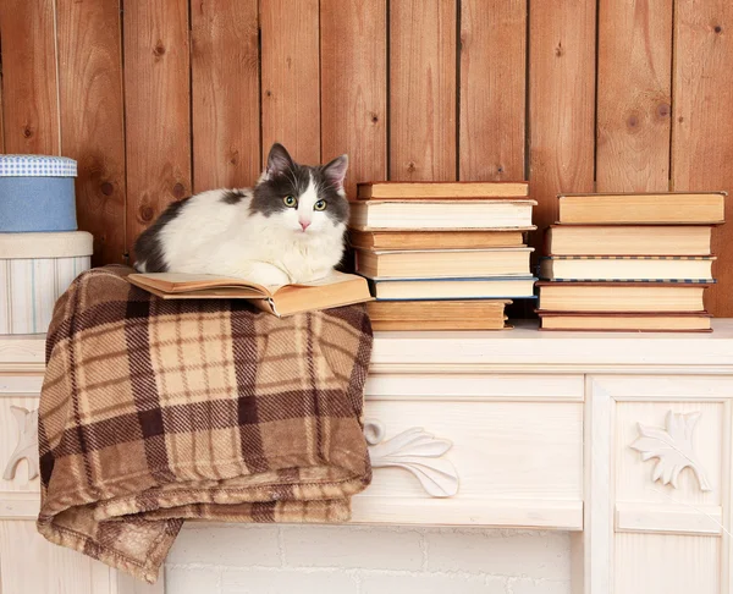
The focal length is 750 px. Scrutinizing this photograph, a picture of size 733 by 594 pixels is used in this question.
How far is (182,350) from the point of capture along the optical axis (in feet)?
3.26

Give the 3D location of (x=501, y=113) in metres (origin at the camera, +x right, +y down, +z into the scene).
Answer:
(0.24, -0.32, 1.32)

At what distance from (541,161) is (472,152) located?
0.12m

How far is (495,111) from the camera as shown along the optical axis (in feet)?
4.33

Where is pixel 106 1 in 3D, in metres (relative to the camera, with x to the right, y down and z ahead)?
(-0.47, -0.53, 1.35)

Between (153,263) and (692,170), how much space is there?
0.92m

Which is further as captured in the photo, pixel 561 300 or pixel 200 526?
pixel 200 526

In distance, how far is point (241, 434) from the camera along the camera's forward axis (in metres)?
0.98

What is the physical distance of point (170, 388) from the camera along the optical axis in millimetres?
985

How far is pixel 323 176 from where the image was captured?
3.80ft

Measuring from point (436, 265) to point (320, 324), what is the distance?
22cm

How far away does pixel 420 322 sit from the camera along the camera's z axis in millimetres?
1137

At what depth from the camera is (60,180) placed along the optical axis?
120 centimetres

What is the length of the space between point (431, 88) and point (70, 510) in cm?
89

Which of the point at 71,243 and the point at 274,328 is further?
the point at 71,243

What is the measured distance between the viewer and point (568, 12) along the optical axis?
1293 millimetres

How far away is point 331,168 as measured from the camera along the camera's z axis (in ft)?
3.81

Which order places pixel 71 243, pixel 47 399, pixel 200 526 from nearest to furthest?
pixel 47 399 < pixel 71 243 < pixel 200 526

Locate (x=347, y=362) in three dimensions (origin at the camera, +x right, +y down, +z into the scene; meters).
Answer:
(-0.03, 0.09, 1.01)

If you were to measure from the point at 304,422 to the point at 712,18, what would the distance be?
960 mm

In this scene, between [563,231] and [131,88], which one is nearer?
[563,231]

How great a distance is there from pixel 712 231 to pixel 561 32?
432 millimetres

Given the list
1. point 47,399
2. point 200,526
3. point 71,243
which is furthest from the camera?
point 200,526
